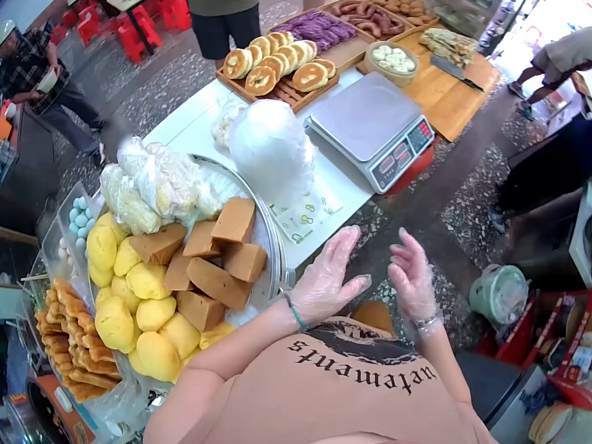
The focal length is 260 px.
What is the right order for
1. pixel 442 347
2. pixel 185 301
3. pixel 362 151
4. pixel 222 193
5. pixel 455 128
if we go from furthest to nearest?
pixel 455 128
pixel 362 151
pixel 222 193
pixel 185 301
pixel 442 347

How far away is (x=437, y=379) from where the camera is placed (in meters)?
0.25

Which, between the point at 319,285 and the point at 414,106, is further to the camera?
the point at 414,106

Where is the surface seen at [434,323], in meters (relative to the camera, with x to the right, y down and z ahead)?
(0.221, 0.165, 0.344)

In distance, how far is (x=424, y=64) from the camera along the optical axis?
0.85m

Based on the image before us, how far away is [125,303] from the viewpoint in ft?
1.51

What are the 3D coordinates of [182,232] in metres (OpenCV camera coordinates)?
(-0.253, 0.022, 0.528)

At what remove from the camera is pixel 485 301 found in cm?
110.1

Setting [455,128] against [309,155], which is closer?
[309,155]

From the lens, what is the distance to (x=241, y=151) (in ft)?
1.62

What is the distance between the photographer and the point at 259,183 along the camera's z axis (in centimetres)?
55.2

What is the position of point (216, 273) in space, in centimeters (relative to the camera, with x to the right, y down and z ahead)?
(-15.5, 9.9, 47.6)

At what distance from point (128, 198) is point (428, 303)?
582 mm

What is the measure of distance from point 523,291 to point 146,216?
167.9 cm

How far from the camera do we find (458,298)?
1.33 metres

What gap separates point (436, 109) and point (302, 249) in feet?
2.41

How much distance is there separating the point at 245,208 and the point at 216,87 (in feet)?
2.19

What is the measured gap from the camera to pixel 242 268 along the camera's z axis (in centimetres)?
43.4

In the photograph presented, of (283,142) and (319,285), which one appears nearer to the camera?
(319,285)

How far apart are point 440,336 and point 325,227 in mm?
455

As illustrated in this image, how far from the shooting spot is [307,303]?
337 mm

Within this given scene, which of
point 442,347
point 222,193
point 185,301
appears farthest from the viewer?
point 222,193

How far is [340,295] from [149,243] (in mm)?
383
